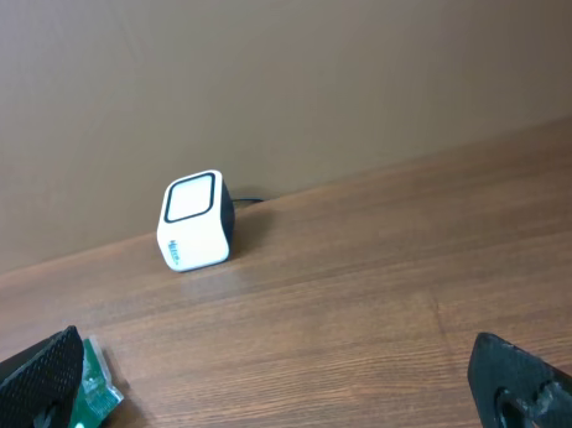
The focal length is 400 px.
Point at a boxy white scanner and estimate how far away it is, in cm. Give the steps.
Location: (198, 215)
Opposite edges: (157, 231), (232, 211)
Size in pixels = √((232 - 157)² + (231 - 211)²) = 78 px
Physical size ≈ 10.2 cm
Depth = focal length × physical size / size in pixels = 400 × 10.2 / 78 = 52.3 cm
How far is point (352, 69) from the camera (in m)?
0.553
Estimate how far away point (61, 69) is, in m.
0.570
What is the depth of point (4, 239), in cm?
71.0
